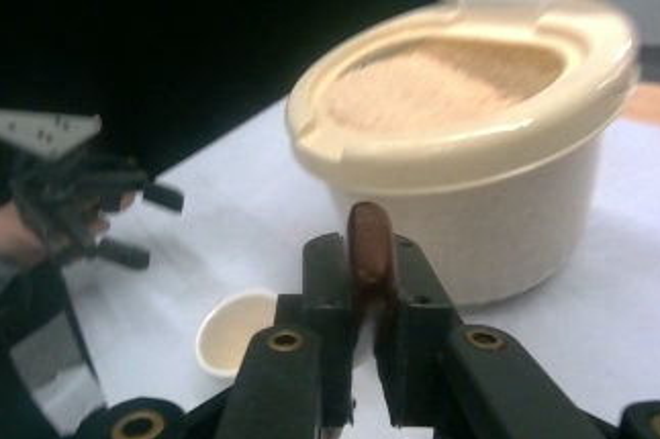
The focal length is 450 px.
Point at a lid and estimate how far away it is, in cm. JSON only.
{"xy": [466, 88], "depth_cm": 29.3}
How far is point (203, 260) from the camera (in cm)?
45.3
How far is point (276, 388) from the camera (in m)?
0.06
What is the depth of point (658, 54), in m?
1.56
